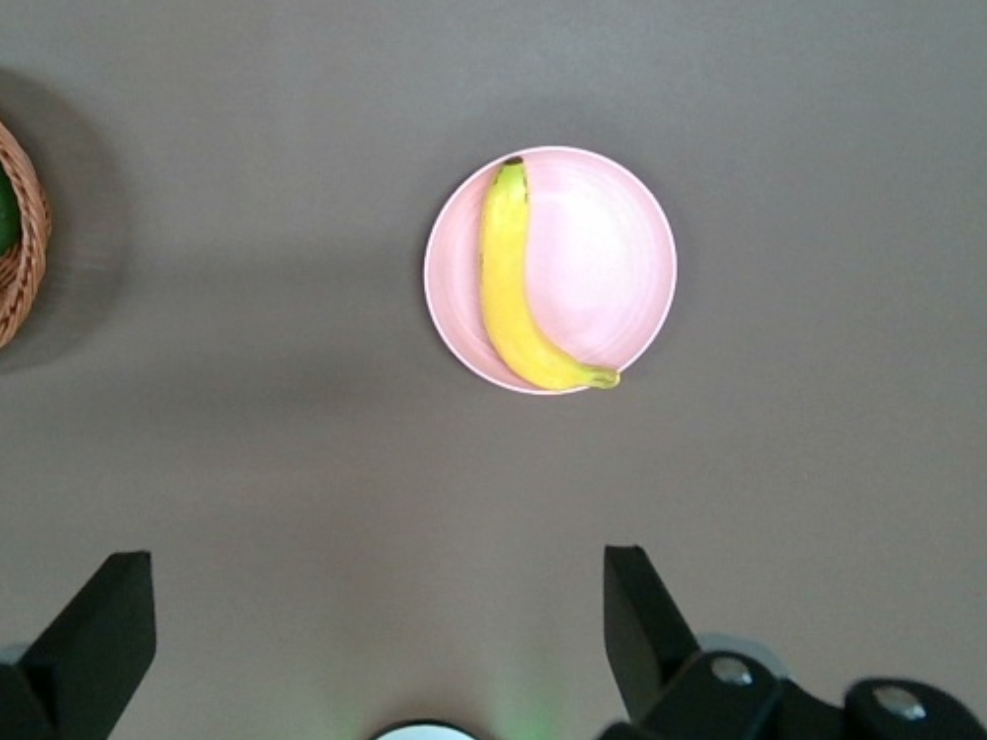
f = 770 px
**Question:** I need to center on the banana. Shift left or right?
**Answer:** right

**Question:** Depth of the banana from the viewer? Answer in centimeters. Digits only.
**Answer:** 59.8

